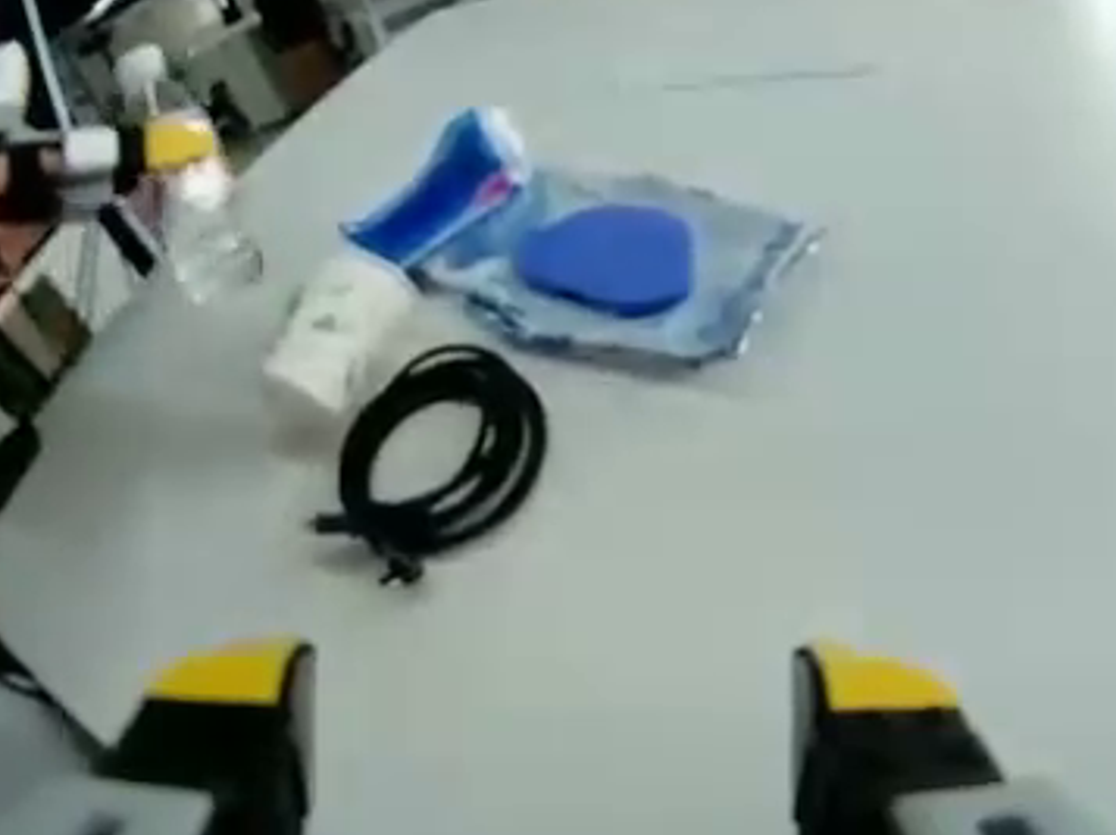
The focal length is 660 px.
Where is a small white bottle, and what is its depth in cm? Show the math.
Pixel: (339, 326)
Endpoints: (288, 418), (380, 261)
Apparent size = sqrt((380 - 288)^2 + (418 - 261)^2) = 182 px
Physical size ≈ 9.5 cm
Depth = focal length * physical size / apparent size = 660 * 9.5 / 182 = 34.5 cm
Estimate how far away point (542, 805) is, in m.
0.174
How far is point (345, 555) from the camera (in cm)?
27.5
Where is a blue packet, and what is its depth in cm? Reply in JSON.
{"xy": [608, 261], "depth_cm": 34.1}
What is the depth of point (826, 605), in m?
0.191
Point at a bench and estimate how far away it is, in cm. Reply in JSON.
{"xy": [1076, 326], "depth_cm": 21.9}
